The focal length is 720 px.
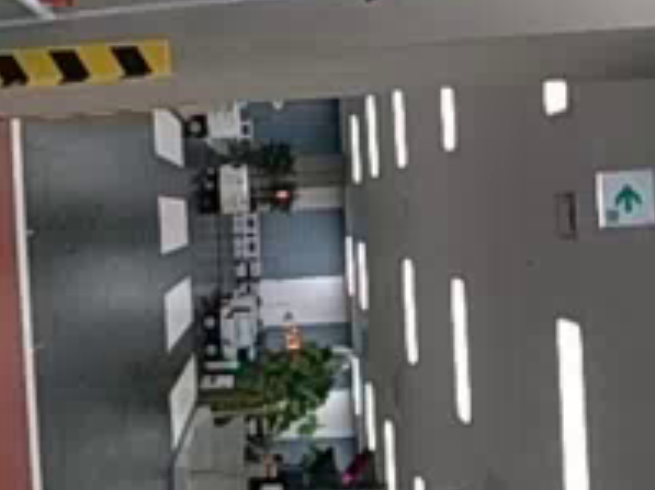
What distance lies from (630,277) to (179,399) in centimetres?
492.5

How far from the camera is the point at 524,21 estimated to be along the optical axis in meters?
2.097

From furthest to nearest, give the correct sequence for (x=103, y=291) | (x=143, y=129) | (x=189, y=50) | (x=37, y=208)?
(x=143, y=129) > (x=103, y=291) > (x=37, y=208) > (x=189, y=50)

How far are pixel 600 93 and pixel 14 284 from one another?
2.929 m

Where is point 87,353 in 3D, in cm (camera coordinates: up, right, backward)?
(-63.7, -140.9, -404.0)

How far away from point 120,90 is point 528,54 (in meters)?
1.334

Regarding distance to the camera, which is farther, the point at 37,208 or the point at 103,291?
the point at 103,291

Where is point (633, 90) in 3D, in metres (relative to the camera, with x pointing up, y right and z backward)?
(0.693, 1.338, -3.353)

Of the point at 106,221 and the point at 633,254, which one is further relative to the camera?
the point at 106,221

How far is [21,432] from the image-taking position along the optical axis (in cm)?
299.3

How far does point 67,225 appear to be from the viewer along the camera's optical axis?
3745 millimetres

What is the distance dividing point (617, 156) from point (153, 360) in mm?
3987

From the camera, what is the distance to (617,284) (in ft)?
12.049

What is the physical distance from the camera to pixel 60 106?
2.560m

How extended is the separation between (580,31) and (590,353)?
2360mm

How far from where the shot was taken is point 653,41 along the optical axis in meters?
2.293

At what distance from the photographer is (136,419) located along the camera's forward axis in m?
5.280

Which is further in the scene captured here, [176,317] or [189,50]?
[176,317]

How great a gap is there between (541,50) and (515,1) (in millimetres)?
265

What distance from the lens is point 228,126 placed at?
28.383ft

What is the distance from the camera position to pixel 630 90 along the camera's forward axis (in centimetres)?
339.7

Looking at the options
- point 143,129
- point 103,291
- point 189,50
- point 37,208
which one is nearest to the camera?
point 189,50

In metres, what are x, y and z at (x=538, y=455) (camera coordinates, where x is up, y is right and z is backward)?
(-1.377, 1.349, -4.975)
